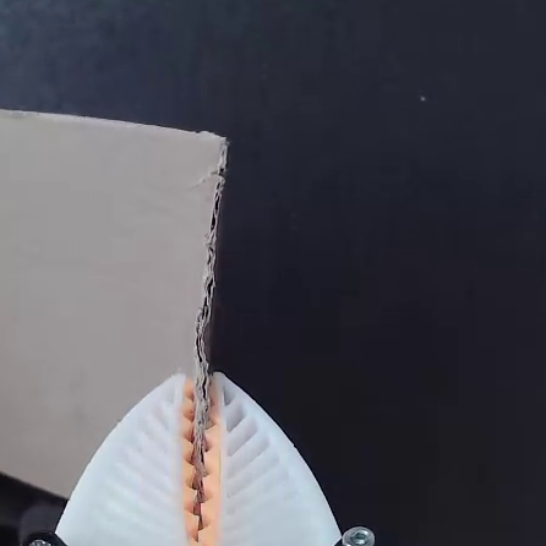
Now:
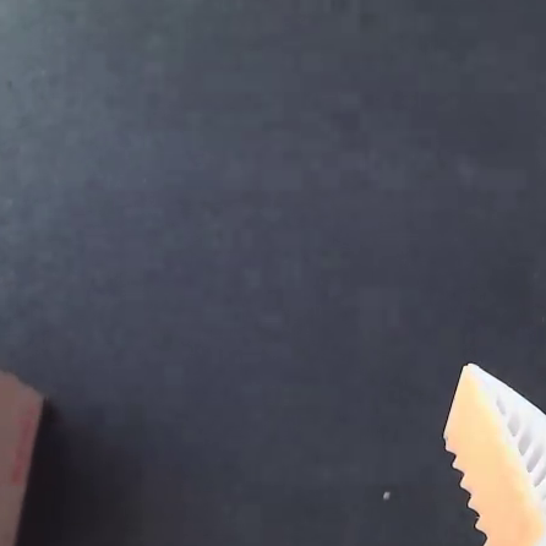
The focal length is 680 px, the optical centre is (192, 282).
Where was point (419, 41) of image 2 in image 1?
out of view
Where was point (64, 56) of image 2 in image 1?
out of view
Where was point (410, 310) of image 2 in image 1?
out of view
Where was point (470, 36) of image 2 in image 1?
out of view
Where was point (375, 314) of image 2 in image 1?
out of view
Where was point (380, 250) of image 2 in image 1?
out of view
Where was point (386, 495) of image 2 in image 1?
out of view
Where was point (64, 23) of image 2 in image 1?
out of view
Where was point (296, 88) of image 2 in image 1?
out of view
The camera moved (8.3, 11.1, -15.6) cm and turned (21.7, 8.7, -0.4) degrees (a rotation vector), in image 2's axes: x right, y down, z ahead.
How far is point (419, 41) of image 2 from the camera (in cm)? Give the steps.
Match in image 1: out of view, so can't triangulate
Estimated depth ≈ 45.0 cm
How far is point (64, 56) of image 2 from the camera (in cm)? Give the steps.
Match in image 1: out of view, so can't triangulate
Estimated depth ≈ 48.8 cm
